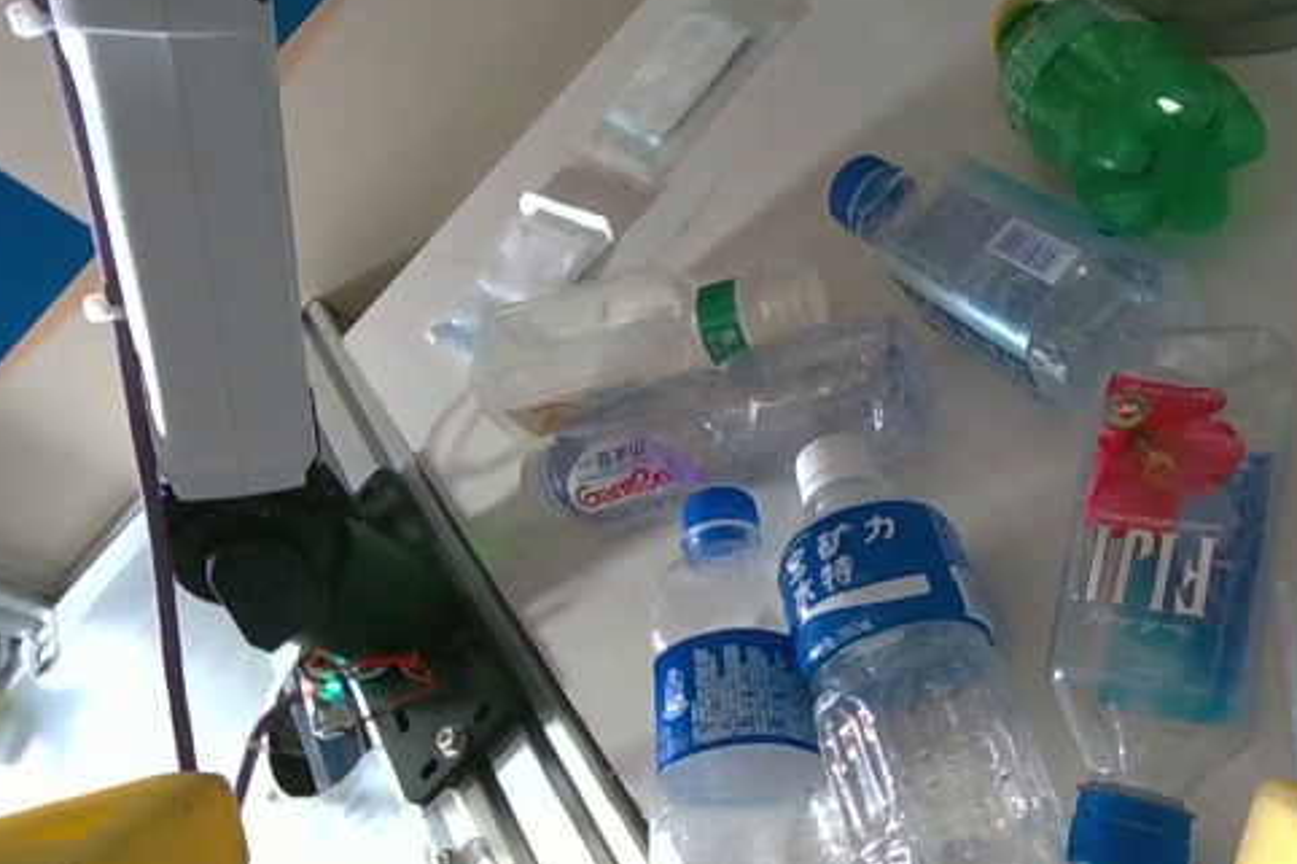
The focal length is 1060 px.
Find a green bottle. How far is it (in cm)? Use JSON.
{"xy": [1123, 92], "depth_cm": 35.8}
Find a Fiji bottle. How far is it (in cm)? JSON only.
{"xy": [1174, 547], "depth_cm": 28.9}
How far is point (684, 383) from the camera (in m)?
0.429
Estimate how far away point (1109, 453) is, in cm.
30.8
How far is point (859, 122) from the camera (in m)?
0.522
